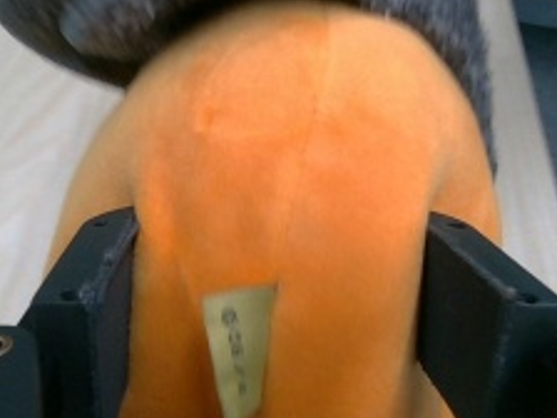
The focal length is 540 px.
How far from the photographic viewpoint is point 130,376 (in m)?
0.084

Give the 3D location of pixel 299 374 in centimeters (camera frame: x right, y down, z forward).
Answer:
(0.3, 2.8, 9.2)

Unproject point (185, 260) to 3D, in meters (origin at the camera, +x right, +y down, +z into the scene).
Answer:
(-0.015, 0.008, 0.084)

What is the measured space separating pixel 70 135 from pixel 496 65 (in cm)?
22.7

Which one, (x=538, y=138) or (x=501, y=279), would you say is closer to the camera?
(x=501, y=279)

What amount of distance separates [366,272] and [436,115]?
0.145 feet

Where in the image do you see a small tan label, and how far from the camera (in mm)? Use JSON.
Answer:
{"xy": [239, 352], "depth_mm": 90}

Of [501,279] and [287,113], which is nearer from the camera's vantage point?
[501,279]

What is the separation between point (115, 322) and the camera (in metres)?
0.077

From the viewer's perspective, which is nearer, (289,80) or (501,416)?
(501,416)

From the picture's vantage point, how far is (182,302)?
0.083 metres

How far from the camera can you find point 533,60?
138.9cm

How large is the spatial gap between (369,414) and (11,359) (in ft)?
0.190

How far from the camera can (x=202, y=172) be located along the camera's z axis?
100 mm

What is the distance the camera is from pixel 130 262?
0.278ft

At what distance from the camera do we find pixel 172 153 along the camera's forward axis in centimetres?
9.6

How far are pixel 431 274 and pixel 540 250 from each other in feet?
0.536

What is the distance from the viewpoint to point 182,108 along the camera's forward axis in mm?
101
